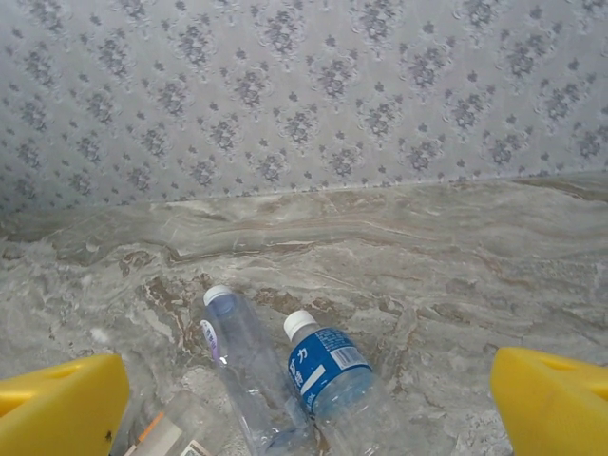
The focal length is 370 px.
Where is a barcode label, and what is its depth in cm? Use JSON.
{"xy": [347, 356], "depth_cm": 30.6}
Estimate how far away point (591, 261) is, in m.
0.406
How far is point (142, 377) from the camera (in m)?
0.391
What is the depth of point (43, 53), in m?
0.498
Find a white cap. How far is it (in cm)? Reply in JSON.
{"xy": [298, 318], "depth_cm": 35.9}
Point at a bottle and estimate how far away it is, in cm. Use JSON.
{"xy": [267, 404], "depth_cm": 31.3}
